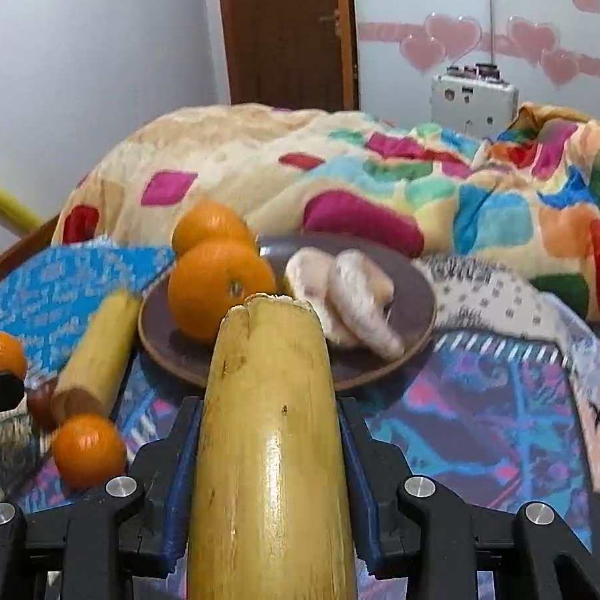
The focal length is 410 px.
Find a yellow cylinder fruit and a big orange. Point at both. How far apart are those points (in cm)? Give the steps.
Yellow cylinder fruit: at (271, 551), depth: about 6.9 cm
Big orange: at (216, 274), depth: about 22.4 cm
Offset in the image plane: about 7.2 cm
Depth offset = 22.4 - 6.9 = 15.5 cm
Total distance = sqrt(offset in the image plane^2 + depth offset^2) = sqrt(7.2^2 + 15.5^2) = 17.1 cm
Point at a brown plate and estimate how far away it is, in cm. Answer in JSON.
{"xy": [411, 315], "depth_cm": 24.2}
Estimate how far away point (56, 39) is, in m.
1.229
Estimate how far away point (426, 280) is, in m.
0.265
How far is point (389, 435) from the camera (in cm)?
19.0
